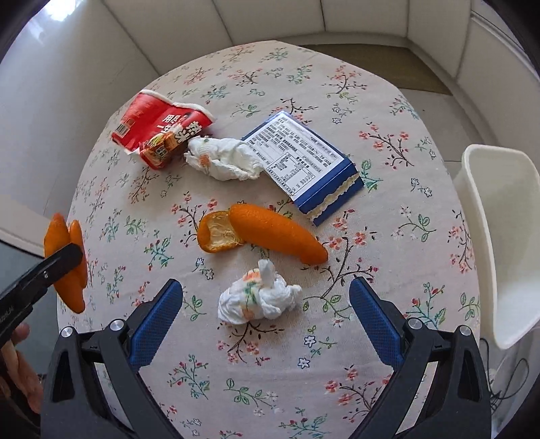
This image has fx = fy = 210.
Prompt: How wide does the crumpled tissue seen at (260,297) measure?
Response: 3.7 centimetres

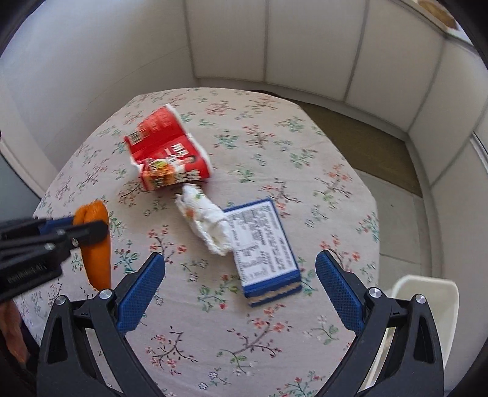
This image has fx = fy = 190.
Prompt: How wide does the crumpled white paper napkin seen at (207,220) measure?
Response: 3.7 centimetres

